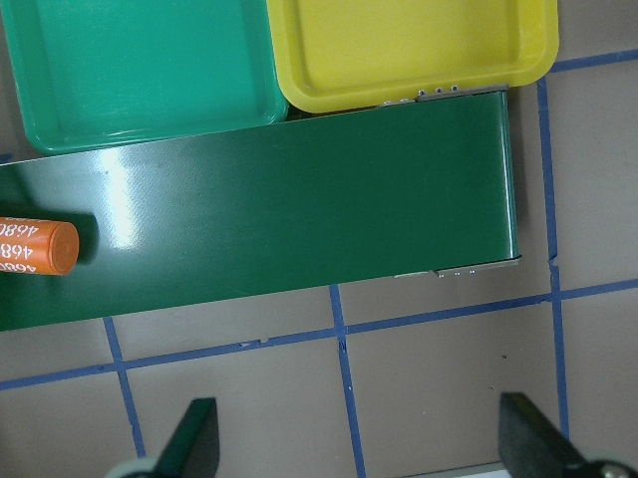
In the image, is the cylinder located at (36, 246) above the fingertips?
yes
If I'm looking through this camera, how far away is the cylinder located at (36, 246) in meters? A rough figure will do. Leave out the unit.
0.39
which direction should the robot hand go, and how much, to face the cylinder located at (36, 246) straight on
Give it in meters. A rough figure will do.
0.25 to the left, 0.03 up
